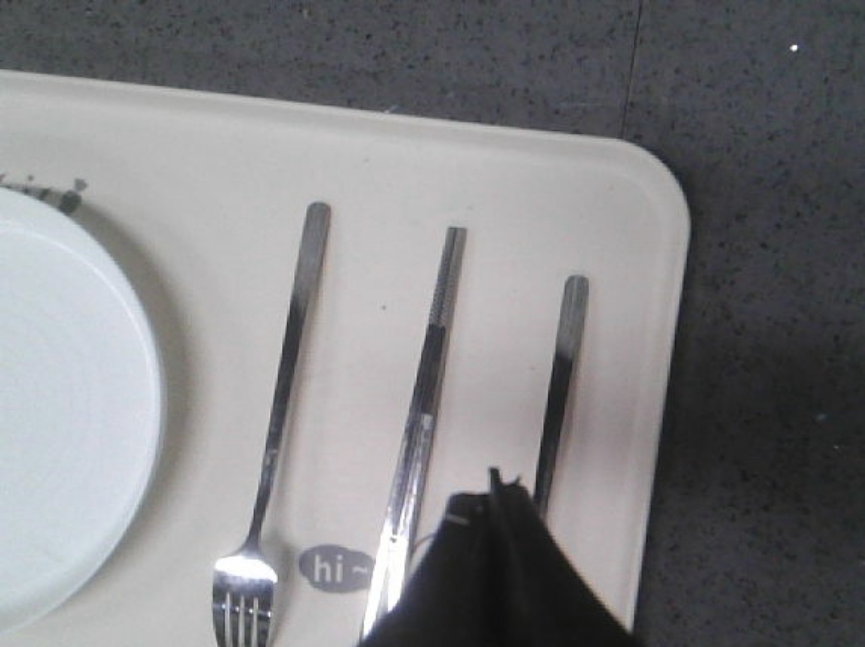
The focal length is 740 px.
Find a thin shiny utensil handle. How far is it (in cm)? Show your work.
Location: (317, 217)
Edges: (256, 540), (321, 202)
Span in the image = sqrt((321 - 256)^2 + (540 - 202)^2) = 344 px
Actual span ≈ 13.6 cm
Depth = focal length * actual span / span in the image = 740 * 13.6 / 344 = 29.3 cm
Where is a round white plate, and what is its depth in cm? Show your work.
Location: (79, 353)
Edges: (81, 229), (81, 585)
Span in the image = 585 - 229 = 356 px
Actual span ≈ 13.8 cm
Depth = focal length * actual span / span in the image = 740 * 13.8 / 356 = 28.7 cm
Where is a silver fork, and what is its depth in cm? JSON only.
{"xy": [243, 581], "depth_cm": 28.3}
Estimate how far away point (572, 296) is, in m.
0.290
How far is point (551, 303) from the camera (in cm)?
29.2
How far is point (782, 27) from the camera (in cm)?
29.5
